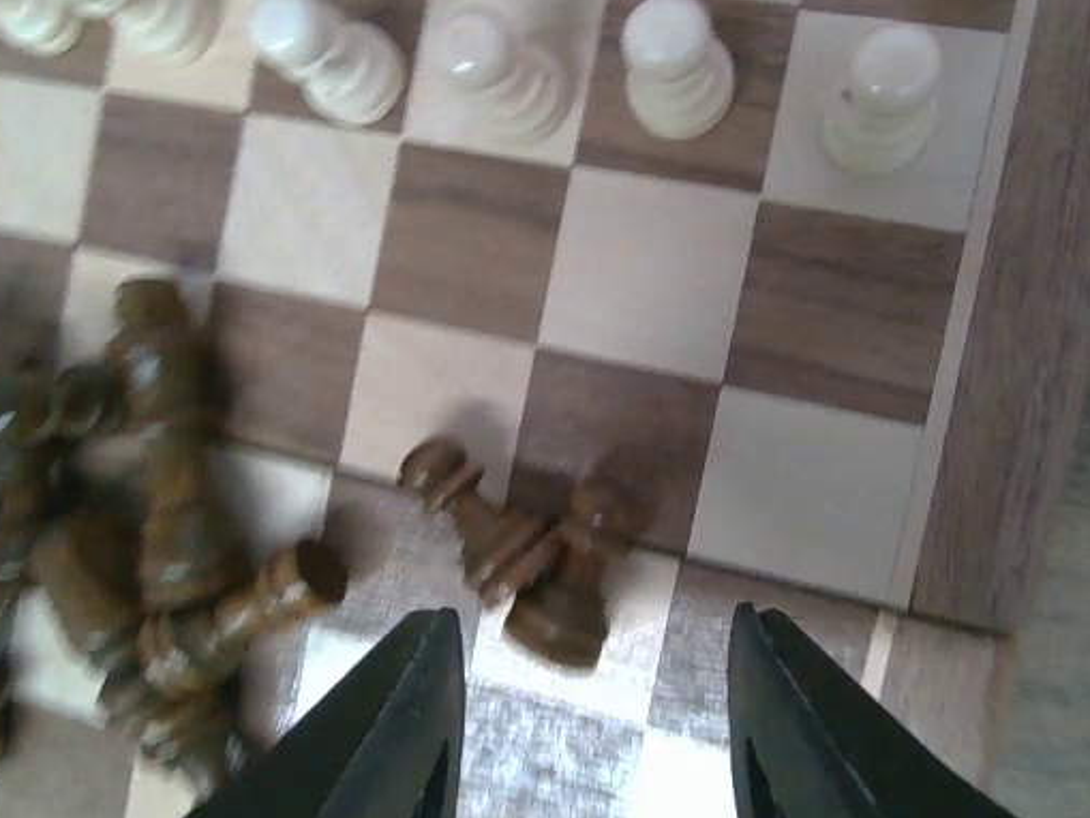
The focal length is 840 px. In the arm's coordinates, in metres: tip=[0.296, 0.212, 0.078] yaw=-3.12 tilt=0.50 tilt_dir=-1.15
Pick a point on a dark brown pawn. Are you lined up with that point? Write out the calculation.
Dark brown pawn: pixel (510, 547)
Where the gripper would land: (645, 580)
Error right in the image ≈ -0.018 m
Error up in the image ≈ 0.007 m
Image right, in the arm's axes = (cos(yaw), sin(yaw)) = (cos(-3.12), sin(-3.12)) = (-1.000, -0.022)
Image up, in the arm's axes = (-sin(yaw), cos(yaw)) = (0.022, -1.000)
Move = error right × image right + error up × image up = -0.018 × (-1.000, -0.022) + 0.007 × (0.022, -1.000) = (0.018, -0.007) m
Target = tip + move = (0.296, 0.212) + (0.018, -0.007) = (0.314, 0.205) m
Distance to move = √(0.018² + (-0.007)²) = 0.019 m
Lined up (within 0.02 m)? 0.019 < 0.02, so yes
